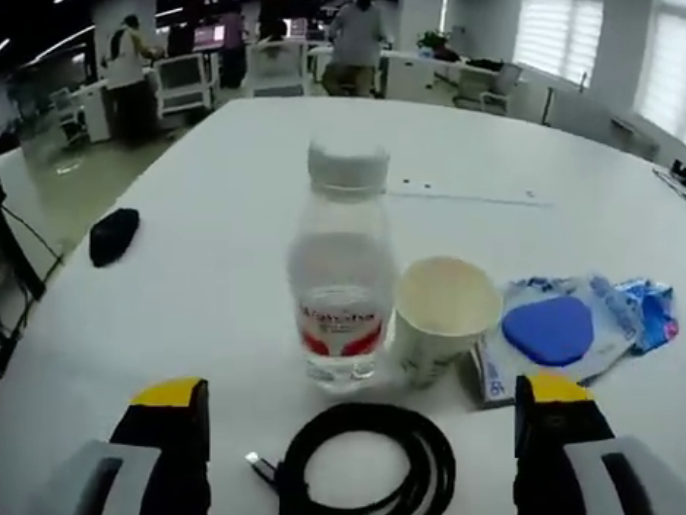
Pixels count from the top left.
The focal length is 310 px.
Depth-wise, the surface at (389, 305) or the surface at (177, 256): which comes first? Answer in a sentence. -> The closer one is the surface at (389, 305).
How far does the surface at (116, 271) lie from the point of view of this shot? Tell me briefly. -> 29.7cm.
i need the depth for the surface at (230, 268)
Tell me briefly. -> 31.1cm from the camera.
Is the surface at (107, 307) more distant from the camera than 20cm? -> Yes
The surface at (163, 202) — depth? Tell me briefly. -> 40.6cm or so.
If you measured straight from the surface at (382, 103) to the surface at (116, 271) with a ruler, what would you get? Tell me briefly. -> About 82.4cm.
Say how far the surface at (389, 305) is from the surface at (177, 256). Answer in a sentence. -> That's roughly 27.3cm.
